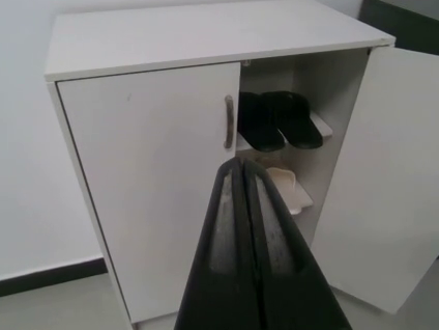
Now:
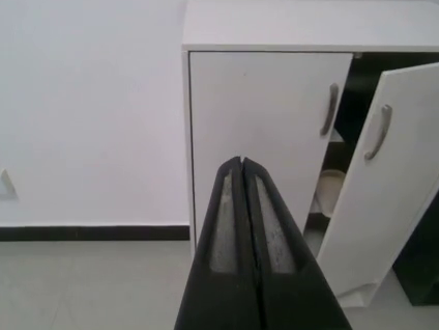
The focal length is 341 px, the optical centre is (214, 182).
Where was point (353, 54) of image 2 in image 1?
[241, 62]
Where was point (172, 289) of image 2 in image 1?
[106, 329]
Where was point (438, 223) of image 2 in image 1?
hidden
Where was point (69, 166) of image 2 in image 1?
out of view
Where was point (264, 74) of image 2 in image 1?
[149, 95]
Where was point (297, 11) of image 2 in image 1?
[179, 21]
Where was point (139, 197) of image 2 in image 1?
[50, 238]
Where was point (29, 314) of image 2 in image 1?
out of view
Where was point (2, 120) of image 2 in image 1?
out of view
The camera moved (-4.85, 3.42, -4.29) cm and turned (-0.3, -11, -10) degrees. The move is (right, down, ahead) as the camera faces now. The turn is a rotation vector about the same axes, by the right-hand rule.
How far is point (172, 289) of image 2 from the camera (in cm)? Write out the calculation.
In image 1: (106, 329)
Lens distortion: small
Corrected for the turn = (106, 329) rotated by (0.3, 11, 10) degrees = (152, 306)
Shift in x = 152 - 172 = -20 px
Pixels from centre = 152 - 214 = -62 px
Depth = (focal length * move right - pixels from centre * move ahead) / shift = (341 * (-4.85) - (-62) * (-4.29)) / (-20) = (-1653.85 - 265.98) / (-20) = -1919.83 / (-20) = 96.0 cm
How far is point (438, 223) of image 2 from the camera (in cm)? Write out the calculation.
In image 1: hidden, so can't triangulate
Depth by eye: about 82.8 cm
